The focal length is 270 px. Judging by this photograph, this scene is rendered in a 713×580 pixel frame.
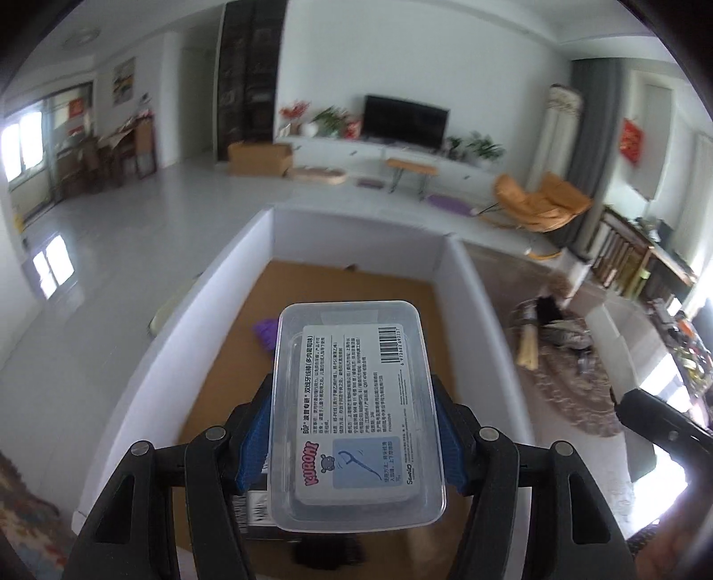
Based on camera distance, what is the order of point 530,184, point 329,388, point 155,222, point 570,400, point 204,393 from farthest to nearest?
point 530,184 → point 155,222 → point 570,400 → point 204,393 → point 329,388

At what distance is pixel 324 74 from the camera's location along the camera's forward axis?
2136 millimetres

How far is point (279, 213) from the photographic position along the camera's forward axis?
1.330ft

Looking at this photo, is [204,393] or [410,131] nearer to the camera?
[204,393]

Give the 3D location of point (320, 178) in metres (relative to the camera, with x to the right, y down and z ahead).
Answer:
(-0.289, -1.275, 2.461)

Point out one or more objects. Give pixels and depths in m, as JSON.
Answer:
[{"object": "tabletop", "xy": [575, 397], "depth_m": 0.312}, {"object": "white box", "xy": [468, 286], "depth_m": 0.312}]

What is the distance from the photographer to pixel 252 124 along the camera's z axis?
8.218 ft

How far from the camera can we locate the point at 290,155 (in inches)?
99.93

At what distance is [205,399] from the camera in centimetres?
26.2

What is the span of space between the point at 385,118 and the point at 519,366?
2883 mm

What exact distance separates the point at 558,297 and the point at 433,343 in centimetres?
42.8

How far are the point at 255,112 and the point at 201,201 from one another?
1.303m

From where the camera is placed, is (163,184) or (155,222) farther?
(163,184)

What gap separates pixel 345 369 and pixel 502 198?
2.280m

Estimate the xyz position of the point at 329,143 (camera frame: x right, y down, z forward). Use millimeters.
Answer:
(-215, -1752, 2532)

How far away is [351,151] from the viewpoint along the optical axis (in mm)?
2544

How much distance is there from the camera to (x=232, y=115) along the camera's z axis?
243.9cm

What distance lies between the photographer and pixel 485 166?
2445 mm
